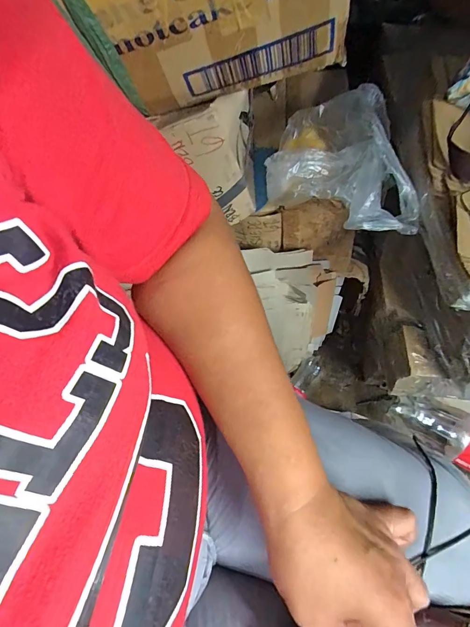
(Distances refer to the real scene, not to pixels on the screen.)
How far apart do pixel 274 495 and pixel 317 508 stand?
2.7 cm

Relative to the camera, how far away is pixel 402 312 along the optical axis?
595 mm

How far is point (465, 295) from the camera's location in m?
0.372

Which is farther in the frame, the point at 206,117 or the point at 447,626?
the point at 206,117

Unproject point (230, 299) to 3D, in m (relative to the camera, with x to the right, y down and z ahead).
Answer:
(-0.003, -0.009, 0.237)

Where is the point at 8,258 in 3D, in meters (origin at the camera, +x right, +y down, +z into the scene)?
(-0.080, -0.019, 0.132)

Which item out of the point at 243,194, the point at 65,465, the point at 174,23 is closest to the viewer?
the point at 65,465

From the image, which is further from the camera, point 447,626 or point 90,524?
point 447,626

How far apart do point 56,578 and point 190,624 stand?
19.3cm

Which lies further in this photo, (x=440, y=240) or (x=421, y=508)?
(x=440, y=240)

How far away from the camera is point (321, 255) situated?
2.015 ft

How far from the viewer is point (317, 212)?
53.0 cm

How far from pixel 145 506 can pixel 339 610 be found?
0.405 feet

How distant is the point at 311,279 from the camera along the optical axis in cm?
61.5

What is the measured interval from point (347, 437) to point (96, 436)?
23.1 cm

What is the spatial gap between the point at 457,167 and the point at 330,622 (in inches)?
16.52

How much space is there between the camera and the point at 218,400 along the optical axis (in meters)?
0.240

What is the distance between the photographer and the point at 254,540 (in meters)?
0.276

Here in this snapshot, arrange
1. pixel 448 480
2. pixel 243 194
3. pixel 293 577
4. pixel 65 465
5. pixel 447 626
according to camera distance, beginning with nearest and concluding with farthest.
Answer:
1. pixel 65 465
2. pixel 293 577
3. pixel 447 626
4. pixel 448 480
5. pixel 243 194

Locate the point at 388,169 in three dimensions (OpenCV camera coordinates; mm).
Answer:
(157, -148, 382)

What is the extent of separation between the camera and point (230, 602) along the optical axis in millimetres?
277

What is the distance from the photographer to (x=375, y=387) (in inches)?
29.71

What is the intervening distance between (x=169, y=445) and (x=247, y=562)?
0.506 feet
